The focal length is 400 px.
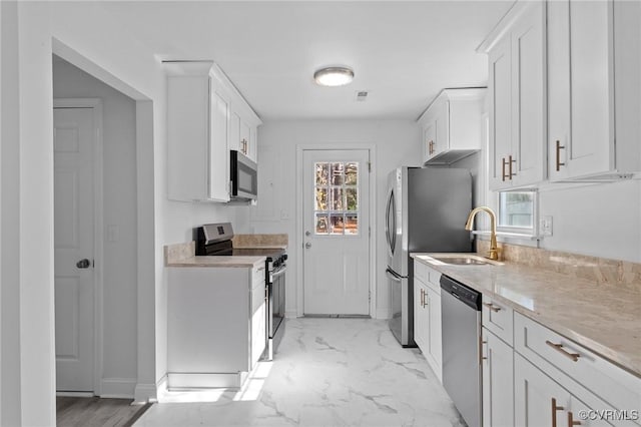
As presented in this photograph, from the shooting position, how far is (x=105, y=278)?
8.89 feet

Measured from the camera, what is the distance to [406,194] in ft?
11.8

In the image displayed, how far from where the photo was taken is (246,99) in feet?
12.5

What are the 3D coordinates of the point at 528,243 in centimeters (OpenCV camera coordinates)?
(144, 21, 275)

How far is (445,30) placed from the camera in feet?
7.70

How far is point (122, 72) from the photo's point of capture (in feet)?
7.46

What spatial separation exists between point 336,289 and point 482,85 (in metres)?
2.71

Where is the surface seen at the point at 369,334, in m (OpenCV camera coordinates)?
(0.50, 1.24, 4.07)

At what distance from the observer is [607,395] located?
40.5 inches

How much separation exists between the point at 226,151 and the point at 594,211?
257cm

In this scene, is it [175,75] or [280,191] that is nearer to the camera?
[175,75]

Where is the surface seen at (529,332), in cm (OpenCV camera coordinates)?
(78, 44, 148)

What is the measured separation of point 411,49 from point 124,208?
221 cm

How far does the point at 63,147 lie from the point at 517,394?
3.04 metres

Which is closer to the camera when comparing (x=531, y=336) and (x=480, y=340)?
(x=531, y=336)

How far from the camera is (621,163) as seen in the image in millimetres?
1405

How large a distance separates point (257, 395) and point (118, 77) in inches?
86.3

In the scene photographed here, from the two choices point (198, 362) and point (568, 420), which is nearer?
point (568, 420)

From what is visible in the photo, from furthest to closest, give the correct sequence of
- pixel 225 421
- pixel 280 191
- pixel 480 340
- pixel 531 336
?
pixel 280 191 > pixel 225 421 > pixel 480 340 > pixel 531 336

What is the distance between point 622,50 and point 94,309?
3.18m

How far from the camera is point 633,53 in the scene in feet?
4.52

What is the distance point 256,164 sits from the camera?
435 cm

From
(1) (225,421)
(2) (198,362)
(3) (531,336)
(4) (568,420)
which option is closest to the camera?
(4) (568,420)
